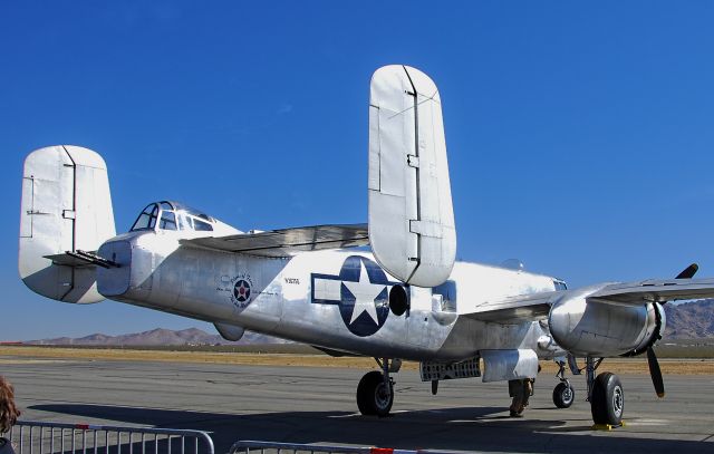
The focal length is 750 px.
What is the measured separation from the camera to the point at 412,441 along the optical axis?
1445 centimetres

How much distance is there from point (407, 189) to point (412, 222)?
0.51 metres

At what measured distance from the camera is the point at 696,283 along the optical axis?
45.2 feet

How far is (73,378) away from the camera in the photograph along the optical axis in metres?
34.5

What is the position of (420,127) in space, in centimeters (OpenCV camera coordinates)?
(93, -147, 1113)

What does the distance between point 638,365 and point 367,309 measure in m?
50.6

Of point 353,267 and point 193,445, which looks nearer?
point 193,445

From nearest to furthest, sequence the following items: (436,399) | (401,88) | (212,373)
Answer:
(401,88) < (436,399) < (212,373)

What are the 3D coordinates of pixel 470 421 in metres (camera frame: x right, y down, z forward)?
(2.76, 4.74, 18.33)

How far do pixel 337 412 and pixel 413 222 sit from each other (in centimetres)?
1072

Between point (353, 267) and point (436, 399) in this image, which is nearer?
point (353, 267)

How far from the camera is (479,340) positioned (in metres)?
18.1

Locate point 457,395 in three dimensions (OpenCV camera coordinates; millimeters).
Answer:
(3657, 6102, 27203)

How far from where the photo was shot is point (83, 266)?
599 inches

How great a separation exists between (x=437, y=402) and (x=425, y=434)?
852 cm

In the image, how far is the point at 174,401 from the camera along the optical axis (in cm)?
2295

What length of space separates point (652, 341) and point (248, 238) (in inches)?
375

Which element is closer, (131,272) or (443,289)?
(131,272)

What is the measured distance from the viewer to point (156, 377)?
36281mm

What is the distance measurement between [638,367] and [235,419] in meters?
45.2

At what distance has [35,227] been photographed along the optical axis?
15141mm

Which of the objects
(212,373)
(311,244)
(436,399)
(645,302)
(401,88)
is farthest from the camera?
(212,373)

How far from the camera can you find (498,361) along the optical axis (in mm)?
17641
